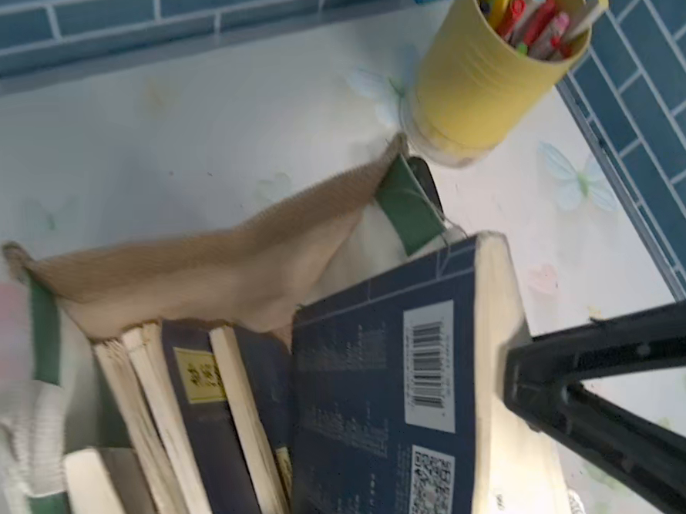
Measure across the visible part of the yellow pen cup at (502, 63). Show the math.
True span ≈ 10.5 cm
Edge pixels: (440, 27), (548, 90)
Span in the image = sqrt((548 - 440)^2 + (90 - 27)^2) = 125 px
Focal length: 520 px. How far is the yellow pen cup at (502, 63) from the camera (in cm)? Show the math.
Depth = focal length * true span / span in the image = 520 * 10.5 / 125 = 43.7 cm
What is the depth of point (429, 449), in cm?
15.8
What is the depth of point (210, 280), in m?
0.264
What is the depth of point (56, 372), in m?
0.200
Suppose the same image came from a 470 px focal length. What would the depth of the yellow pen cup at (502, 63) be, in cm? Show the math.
Depth = focal length * true span / span in the image = 470 * 10.5 / 125 = 39.5 cm
